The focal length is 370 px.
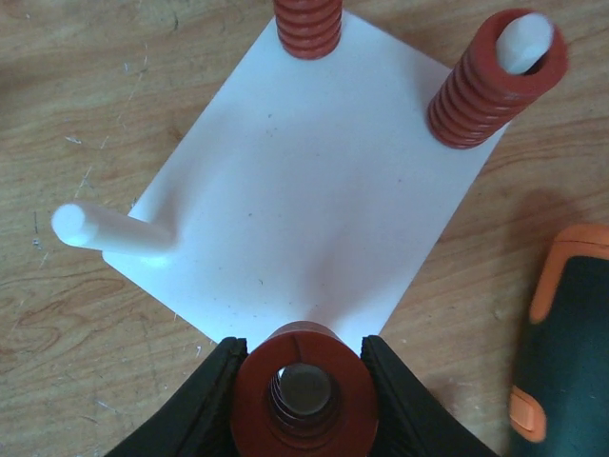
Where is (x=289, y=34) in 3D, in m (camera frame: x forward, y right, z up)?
(0.159, -0.005, 0.083)

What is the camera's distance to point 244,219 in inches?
6.38

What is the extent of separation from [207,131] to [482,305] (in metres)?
0.15

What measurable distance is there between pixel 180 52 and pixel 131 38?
1.13 inches

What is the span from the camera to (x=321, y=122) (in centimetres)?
16.7

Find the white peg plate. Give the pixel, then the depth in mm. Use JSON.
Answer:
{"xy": [304, 182], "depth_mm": 163}

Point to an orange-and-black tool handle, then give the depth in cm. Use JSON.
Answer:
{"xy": [561, 333], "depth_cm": 13.5}

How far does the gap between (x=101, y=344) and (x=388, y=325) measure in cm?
13.3

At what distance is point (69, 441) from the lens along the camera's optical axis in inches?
6.49

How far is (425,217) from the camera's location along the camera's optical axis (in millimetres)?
158

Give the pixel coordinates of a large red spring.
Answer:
[304, 376]

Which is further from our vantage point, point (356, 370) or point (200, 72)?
point (200, 72)

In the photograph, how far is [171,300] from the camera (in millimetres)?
159

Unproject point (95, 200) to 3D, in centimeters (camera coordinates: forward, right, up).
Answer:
(18.3, -10.2, 1.3)

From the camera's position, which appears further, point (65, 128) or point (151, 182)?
point (65, 128)

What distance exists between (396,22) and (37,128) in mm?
194

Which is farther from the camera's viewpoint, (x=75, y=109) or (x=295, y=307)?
(x=75, y=109)

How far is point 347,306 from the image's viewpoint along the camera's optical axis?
15.4 centimetres

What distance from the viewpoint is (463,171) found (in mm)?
160

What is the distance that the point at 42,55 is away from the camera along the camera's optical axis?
197 millimetres
